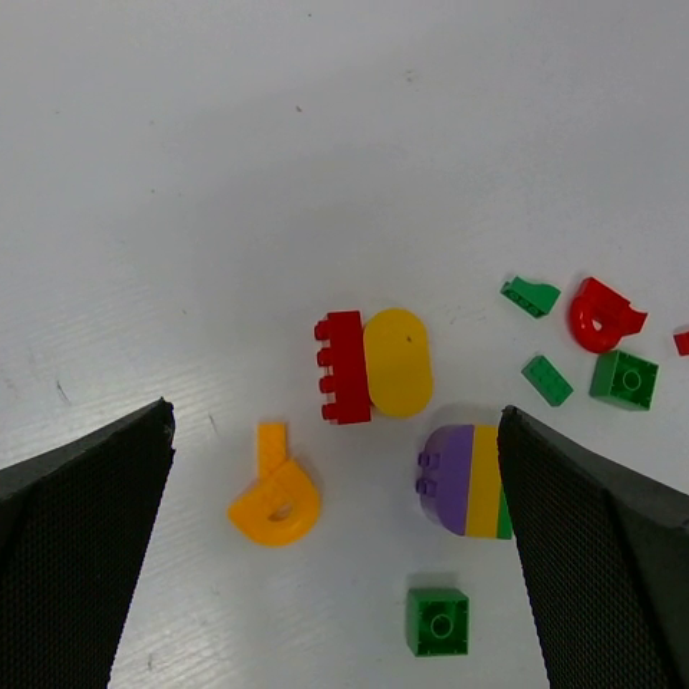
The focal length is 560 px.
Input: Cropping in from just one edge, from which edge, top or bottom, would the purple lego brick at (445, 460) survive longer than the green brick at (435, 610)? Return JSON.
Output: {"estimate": "bottom"}
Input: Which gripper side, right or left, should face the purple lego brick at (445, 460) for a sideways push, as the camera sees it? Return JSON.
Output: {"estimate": "right"}
